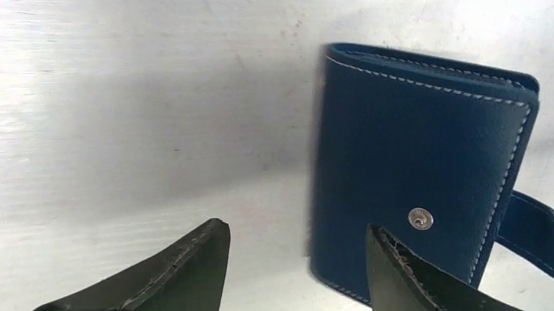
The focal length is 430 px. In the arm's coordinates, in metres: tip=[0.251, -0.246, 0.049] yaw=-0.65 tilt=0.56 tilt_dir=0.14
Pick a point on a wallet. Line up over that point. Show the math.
Wallet: at (430, 116)
Spot straight below the gripper: (261, 181)
Gap right in the picture: about 0.047 m
Gap up in the picture: about 0.037 m
Picture right, in the arm's axes = (cos(yaw), sin(yaw)) = (cos(-0.65), sin(-0.65)) = (0.796, -0.605)
Picture up, in the arm's axes = (-sin(yaw), cos(yaw)) = (0.605, 0.796)
Move = gap right * picture right + gap up * picture up = 0.047 * (0.796, -0.605) + 0.037 * (0.605, 0.796) = (0.060, 0.001) m
Goal = tip + move = (0.251, -0.246) + (0.060, 0.001) = (0.311, -0.245) m
Distance to move = sqrt(0.060^2 + 0.001^2) = 0.060 m
Lined up before moving (within 0.02 m)? 0.060 >= 0.02, so no
